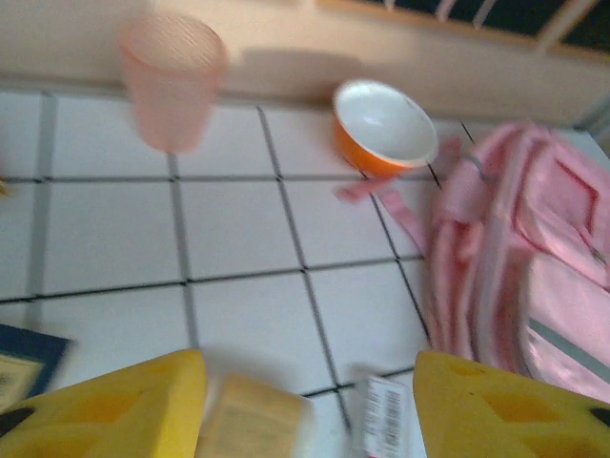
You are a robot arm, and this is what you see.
Where in the image can you see any cup? Answer: column 172, row 80
Point to a tan block. Answer: column 253, row 418
